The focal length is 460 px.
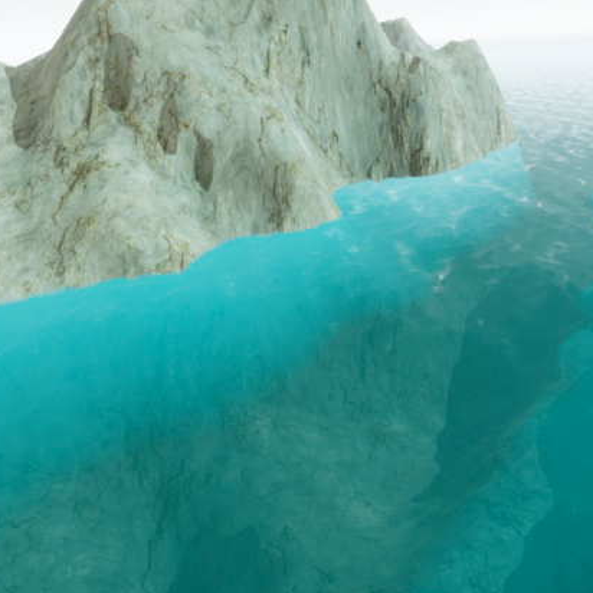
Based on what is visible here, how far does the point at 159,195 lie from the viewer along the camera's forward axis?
58.4 ft

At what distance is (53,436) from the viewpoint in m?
15.1

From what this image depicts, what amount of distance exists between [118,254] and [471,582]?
44.9ft

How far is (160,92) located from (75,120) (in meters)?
3.44

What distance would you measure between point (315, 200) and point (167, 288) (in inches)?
264

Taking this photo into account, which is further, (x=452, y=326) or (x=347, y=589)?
(x=452, y=326)

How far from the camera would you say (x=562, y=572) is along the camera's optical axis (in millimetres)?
10245

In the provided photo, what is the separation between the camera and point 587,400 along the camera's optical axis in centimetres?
1410

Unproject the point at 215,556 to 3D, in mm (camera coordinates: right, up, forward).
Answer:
(-2224, -7431, 14880)

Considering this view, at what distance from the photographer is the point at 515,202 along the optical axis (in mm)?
28216

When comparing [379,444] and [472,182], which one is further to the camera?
[472,182]

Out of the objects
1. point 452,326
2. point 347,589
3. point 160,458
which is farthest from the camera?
point 452,326

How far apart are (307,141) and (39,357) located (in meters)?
13.6

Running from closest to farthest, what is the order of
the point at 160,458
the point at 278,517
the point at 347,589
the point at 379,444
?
the point at 347,589, the point at 278,517, the point at 160,458, the point at 379,444

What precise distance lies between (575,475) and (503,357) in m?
12.1

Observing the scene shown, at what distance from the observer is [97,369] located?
15924 millimetres

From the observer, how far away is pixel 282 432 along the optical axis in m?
16.7

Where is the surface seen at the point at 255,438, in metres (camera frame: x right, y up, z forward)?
(-1.23, -4.56, 16.21)

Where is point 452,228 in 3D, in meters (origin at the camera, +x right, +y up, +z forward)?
(8.70, 3.83, 24.35)

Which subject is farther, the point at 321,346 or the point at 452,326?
the point at 452,326

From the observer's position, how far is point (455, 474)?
50.6 feet

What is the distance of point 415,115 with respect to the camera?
23.0 meters

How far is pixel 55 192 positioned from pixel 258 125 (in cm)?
778
